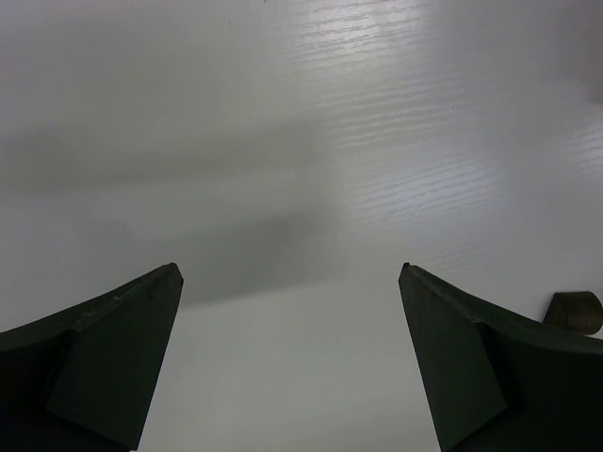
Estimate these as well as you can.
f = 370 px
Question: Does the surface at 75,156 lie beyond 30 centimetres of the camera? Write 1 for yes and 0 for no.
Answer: 0

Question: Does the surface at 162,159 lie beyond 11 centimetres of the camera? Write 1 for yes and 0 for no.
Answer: 1

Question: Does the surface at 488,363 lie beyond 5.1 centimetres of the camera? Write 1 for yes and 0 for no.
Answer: 1

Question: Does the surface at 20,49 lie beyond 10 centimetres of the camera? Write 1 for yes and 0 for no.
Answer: 1

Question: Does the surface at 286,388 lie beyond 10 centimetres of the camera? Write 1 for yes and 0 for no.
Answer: 1

